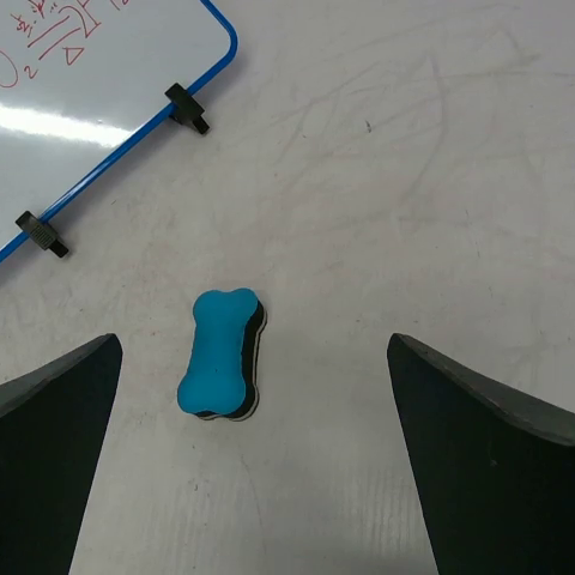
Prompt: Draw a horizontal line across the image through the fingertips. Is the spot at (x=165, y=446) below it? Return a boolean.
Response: True.

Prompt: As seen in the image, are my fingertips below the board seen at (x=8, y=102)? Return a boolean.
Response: True.

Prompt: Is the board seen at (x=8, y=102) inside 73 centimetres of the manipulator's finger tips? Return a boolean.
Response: True

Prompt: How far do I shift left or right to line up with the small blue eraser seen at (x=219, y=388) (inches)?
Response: Close to 0.7 inches left.

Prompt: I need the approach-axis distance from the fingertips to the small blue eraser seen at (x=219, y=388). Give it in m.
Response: Roughly 0.035 metres ahead of the tips.

